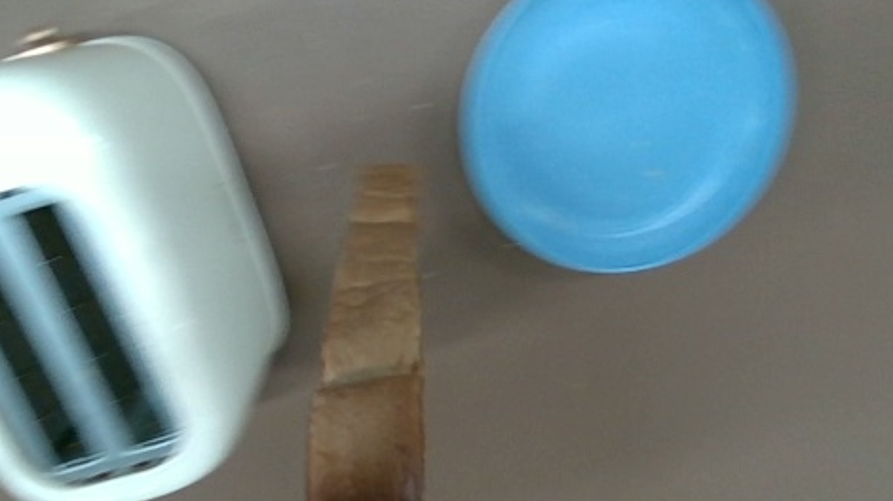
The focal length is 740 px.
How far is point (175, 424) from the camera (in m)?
0.359
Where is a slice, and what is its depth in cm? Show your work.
Location: (371, 412)
Edge pixels: (308, 440), (424, 440)
Apparent size = 424 - 308 = 116 px
Real size ~ 2.1 cm
Depth = focal length * real size / apparent size = 740 * 2.1 / 116 = 13.4 cm
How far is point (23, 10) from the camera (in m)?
0.441
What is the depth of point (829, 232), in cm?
50.5
